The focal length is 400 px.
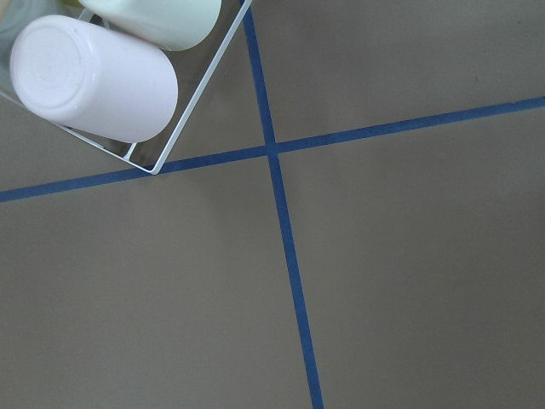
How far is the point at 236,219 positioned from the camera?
0.369 meters

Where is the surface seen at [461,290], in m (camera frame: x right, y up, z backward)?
(0.173, -0.078, -0.365)

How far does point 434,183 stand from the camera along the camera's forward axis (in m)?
0.371

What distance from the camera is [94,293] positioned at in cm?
36.5

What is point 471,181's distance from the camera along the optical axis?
0.372 m

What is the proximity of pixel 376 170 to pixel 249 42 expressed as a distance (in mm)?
173

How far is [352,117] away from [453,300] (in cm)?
19.4

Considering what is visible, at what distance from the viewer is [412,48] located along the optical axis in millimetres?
380

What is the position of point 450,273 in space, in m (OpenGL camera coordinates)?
(0.164, -0.061, -0.366)

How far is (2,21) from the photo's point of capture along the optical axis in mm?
216

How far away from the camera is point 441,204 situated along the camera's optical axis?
1.214ft

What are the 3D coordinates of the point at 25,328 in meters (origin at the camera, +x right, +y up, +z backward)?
(-0.227, -0.112, -0.362)

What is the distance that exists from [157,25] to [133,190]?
0.163 metres

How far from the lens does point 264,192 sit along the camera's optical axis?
371 millimetres

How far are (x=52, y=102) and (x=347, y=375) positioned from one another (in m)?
0.317

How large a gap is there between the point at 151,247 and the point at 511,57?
0.388 m

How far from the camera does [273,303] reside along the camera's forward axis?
0.364 metres

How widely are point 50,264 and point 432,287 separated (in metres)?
0.353
